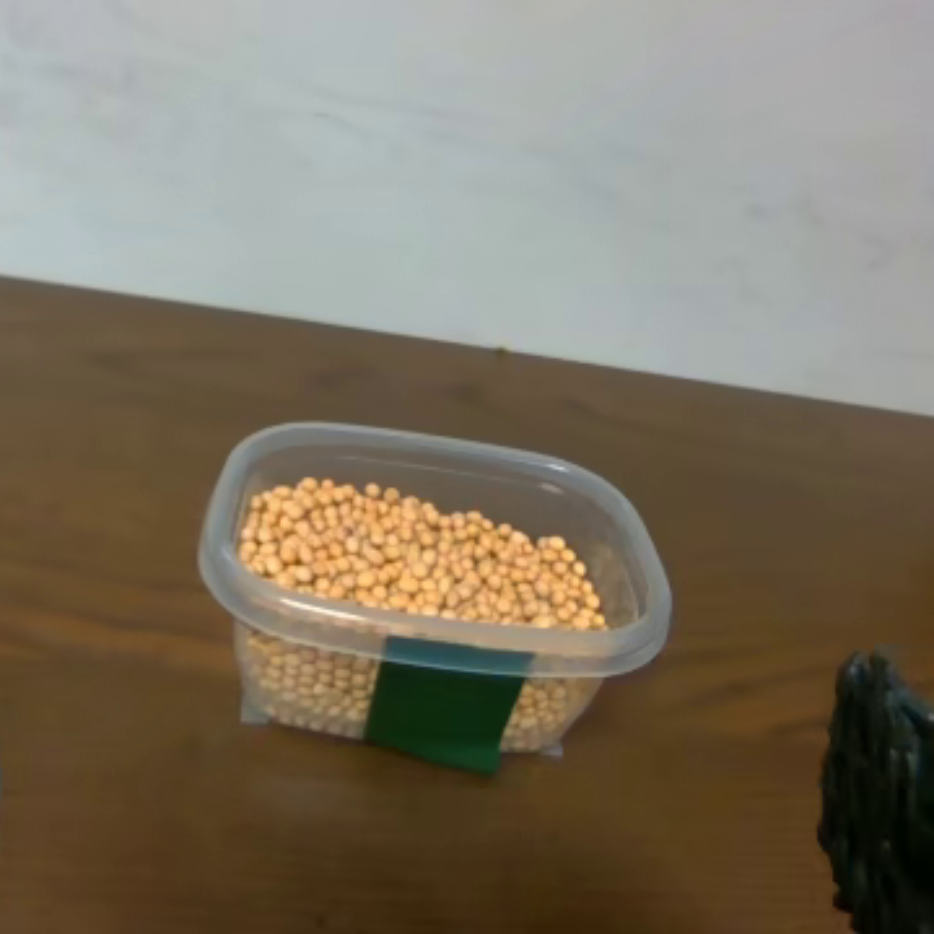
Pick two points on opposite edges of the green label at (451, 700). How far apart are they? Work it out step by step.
True span ≈ 4.6 cm
Edge pixels: (376, 681), (510, 715)
Span in the image = sqrt((510 - 376)^2 + (715 - 681)^2) = 138 px
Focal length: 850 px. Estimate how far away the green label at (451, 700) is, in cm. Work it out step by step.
Distance from the camera = focal length * true span / span in the image = 850 * 4.6 / 138 = 28.3 cm
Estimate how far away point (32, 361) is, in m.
0.497
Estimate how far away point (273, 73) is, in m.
0.524
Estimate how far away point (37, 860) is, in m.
0.245
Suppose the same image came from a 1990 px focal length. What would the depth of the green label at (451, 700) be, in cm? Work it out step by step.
Distance from the camera = focal length * true span / span in the image = 1990 * 4.6 / 138 = 66.3 cm
